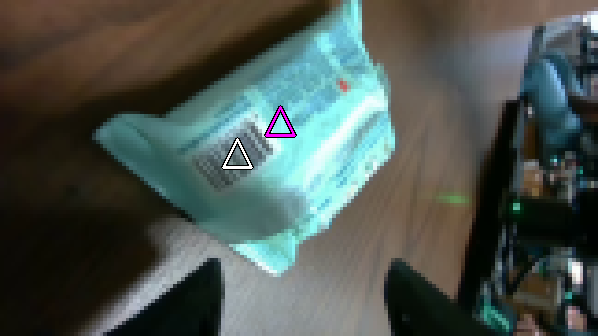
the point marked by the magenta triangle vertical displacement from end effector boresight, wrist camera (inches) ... up 1.6
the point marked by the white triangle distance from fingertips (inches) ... 1.7
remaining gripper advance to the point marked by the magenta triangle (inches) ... 1.1
